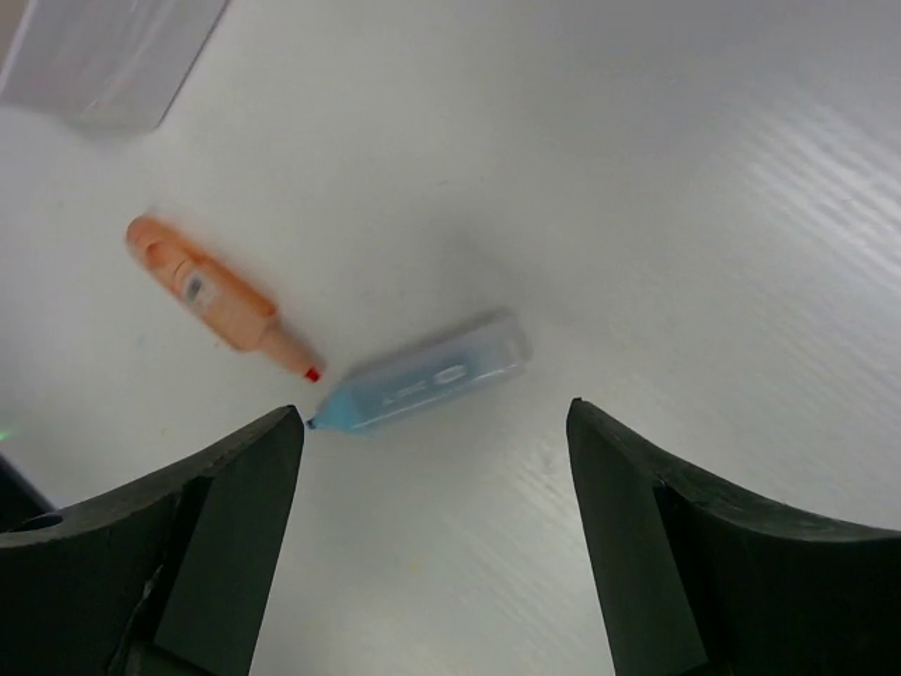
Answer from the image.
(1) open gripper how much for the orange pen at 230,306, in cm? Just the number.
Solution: 2.6
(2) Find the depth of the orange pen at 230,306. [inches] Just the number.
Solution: 9.7
